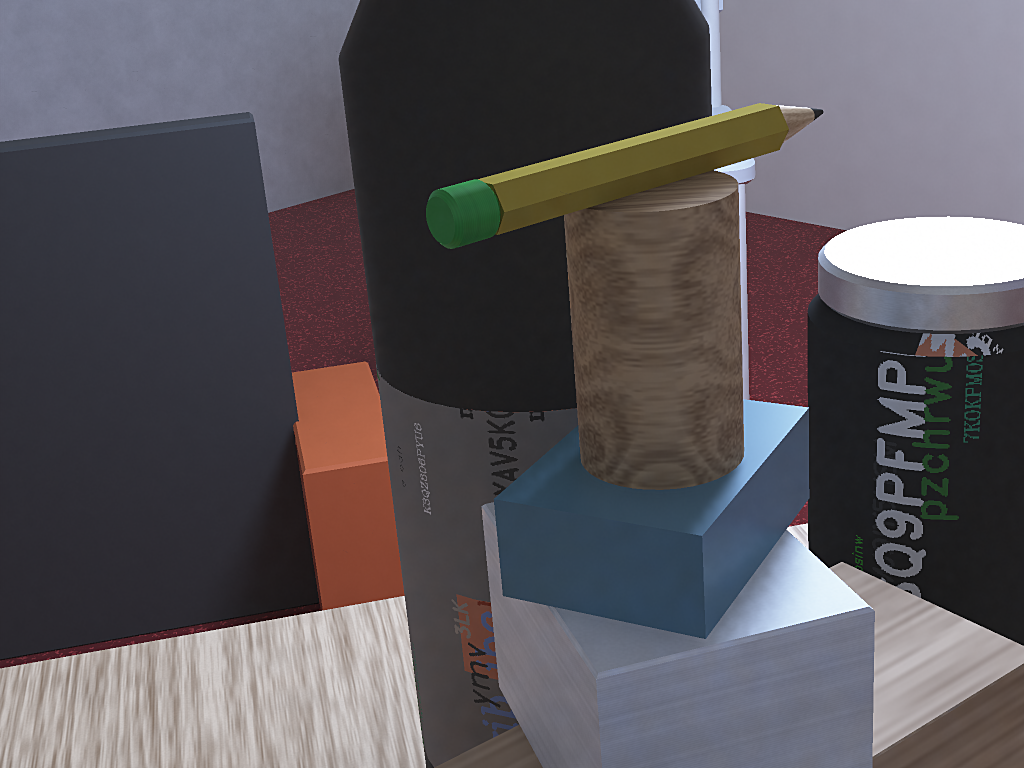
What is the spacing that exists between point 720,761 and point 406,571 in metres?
0.132

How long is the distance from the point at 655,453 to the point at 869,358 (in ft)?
0.615

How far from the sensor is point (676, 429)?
26.5 cm

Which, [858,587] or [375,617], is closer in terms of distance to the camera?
[858,587]

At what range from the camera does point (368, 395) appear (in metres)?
1.812

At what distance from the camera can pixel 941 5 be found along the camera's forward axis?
9.275ft

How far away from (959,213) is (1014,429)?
8.684 feet

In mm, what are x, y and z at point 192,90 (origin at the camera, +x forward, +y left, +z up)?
(3488, 772, 709)

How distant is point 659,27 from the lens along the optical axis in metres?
0.314

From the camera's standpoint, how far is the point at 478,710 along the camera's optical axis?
0.371 m

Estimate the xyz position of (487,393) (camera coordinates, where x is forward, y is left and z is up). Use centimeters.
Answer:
(33.2, 0.6, -0.2)

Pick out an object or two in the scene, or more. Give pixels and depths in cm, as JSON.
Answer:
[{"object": "jar", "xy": [922, 412], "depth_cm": 43.1}, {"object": "pencil", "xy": [608, 172], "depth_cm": 25.1}]

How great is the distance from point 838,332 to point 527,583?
202mm

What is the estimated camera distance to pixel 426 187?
319 mm

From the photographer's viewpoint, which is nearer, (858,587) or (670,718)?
(670,718)

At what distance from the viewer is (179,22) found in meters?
3.424

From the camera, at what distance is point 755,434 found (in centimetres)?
28.9

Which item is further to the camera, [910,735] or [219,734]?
[219,734]
